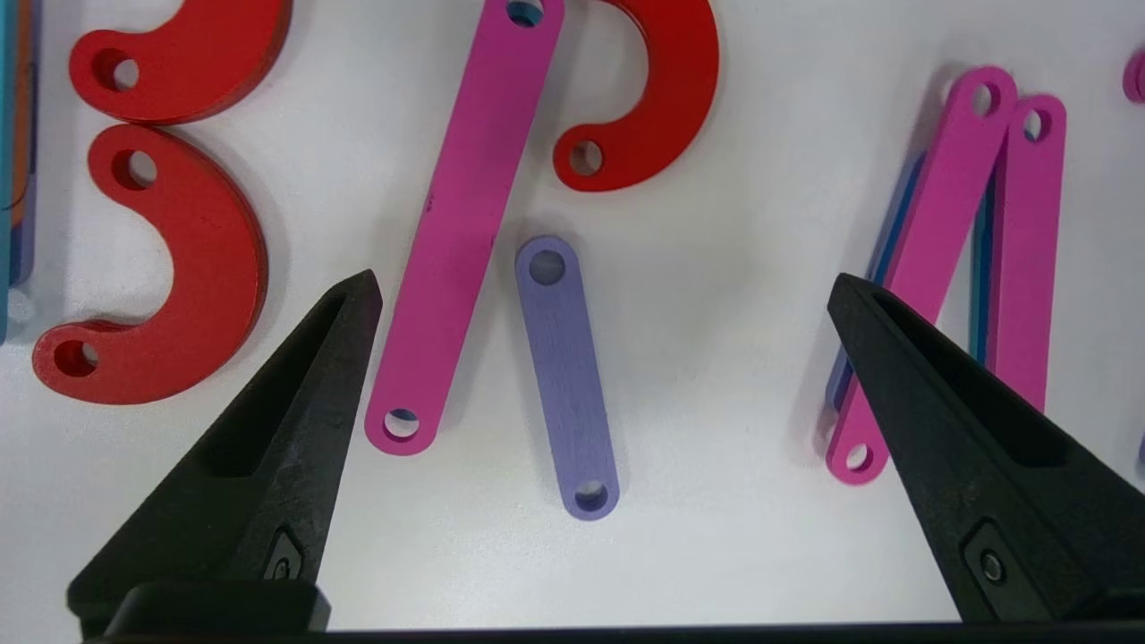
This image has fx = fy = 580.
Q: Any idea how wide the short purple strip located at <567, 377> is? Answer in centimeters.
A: Roughly 1.8 cm
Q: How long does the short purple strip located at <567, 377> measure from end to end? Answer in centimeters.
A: Roughly 8.7 cm
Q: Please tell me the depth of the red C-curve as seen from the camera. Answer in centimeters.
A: Roughly 15.6 cm
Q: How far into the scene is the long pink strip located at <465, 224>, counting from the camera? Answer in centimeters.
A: Roughly 15.3 cm
